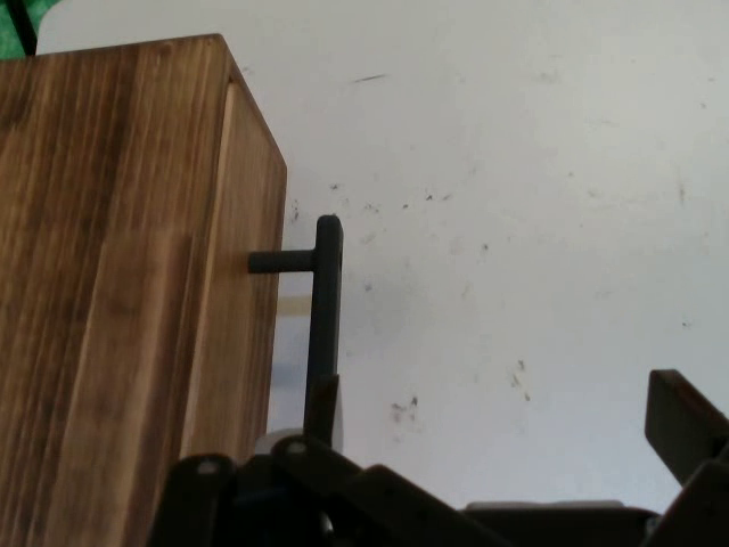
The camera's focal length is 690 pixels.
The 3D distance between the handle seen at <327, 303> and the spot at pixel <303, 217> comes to 0.13 m.
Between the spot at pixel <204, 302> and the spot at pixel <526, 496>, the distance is 0.21 m.
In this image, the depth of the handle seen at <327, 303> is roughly 0.39 m.
